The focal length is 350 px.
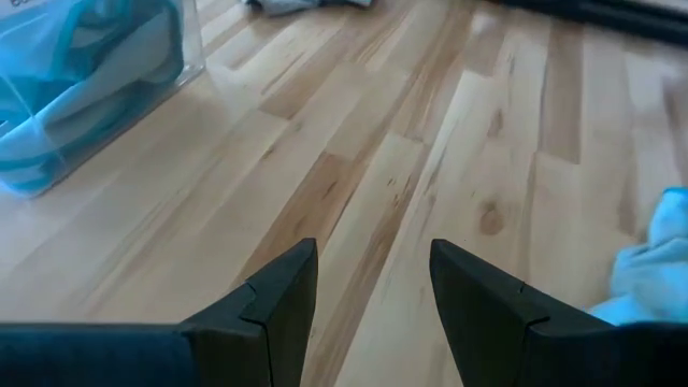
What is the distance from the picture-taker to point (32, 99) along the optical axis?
233 mm

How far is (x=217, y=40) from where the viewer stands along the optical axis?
1.334 ft

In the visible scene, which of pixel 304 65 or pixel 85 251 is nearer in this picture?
pixel 85 251

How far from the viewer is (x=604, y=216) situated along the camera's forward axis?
0.944 ft

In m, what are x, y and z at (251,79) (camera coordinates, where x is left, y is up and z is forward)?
(0.101, 0.125, 0.366)

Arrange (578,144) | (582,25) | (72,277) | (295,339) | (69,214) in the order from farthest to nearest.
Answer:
(582,25), (578,144), (69,214), (72,277), (295,339)

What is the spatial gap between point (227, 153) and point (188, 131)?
0.047m

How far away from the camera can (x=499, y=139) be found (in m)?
0.336

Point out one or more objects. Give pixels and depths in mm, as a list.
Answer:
- teal-filled basket (75, 86): 255 mm

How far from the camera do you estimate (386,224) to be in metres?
0.270

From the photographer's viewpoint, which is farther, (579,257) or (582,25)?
(582,25)

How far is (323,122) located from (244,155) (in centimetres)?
8.2

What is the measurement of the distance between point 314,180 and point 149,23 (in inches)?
7.45

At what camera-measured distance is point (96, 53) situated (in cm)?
25.7

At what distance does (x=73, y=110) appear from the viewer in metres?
0.261

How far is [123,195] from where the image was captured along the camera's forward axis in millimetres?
270

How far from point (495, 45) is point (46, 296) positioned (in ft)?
1.675

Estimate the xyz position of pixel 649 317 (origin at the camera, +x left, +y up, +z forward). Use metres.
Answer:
(-0.175, -0.069, 0.198)
